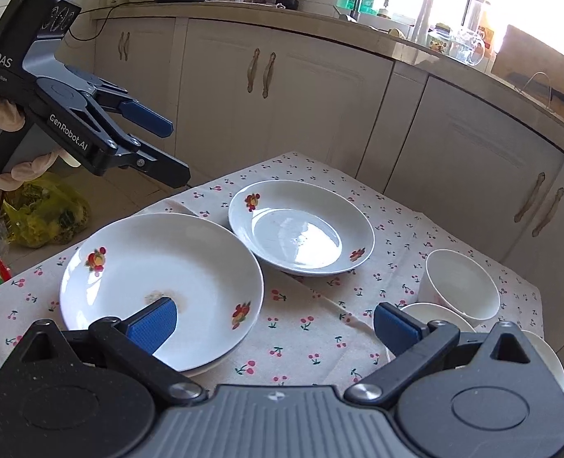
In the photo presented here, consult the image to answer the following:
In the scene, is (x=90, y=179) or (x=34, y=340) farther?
(x=90, y=179)

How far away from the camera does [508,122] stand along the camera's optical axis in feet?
1.692

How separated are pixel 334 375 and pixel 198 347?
0.390 ft

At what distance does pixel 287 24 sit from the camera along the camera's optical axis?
676mm

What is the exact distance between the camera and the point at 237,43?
822 millimetres

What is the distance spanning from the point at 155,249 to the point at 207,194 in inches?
5.85

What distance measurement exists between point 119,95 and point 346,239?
31.1 cm

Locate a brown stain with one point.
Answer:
(178, 299)

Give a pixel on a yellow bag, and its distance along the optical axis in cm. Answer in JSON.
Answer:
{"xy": [48, 216], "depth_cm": 89.8}

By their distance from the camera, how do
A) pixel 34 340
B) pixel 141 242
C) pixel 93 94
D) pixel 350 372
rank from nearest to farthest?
1. pixel 34 340
2. pixel 93 94
3. pixel 350 372
4. pixel 141 242

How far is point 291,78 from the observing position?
78.4 centimetres

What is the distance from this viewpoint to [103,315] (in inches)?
9.16

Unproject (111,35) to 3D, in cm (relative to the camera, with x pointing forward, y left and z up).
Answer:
(114.7, 85.5, 98.4)

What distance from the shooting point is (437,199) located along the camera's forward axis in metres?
0.696

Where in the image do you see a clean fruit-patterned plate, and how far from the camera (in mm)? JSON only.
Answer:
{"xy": [301, 226], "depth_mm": 404}

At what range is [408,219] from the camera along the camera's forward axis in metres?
0.485

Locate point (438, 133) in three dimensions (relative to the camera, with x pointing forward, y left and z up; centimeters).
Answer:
(62.9, -36.7, 22.5)

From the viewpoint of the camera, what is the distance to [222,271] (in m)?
0.296

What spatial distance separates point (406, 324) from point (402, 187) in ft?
2.330

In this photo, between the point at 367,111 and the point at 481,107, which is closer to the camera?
the point at 481,107
